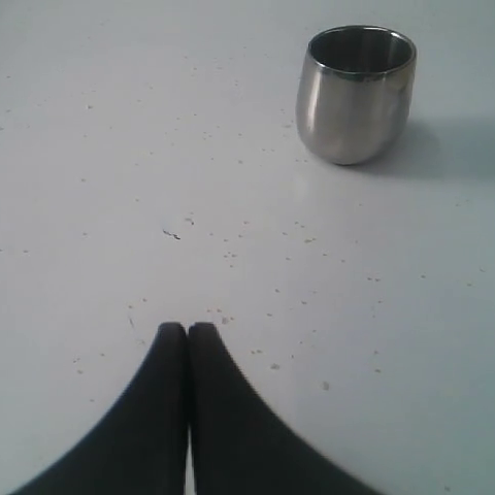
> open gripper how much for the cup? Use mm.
The breadth of the cup is about 70 millimetres.
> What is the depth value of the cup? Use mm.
The depth of the cup is 315 millimetres.
